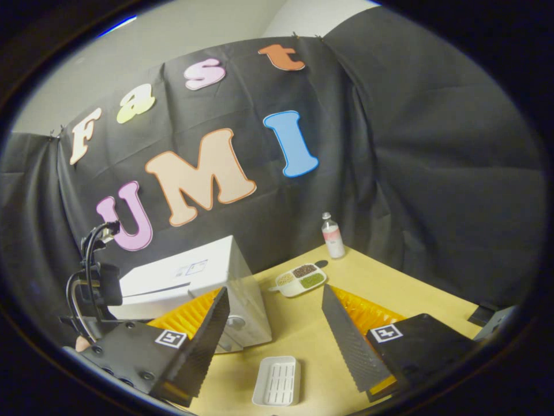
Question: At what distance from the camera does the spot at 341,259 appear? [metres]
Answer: 0.596

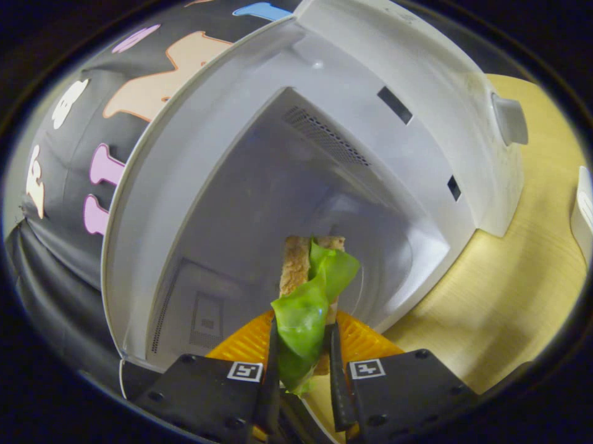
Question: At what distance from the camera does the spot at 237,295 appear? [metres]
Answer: 0.333

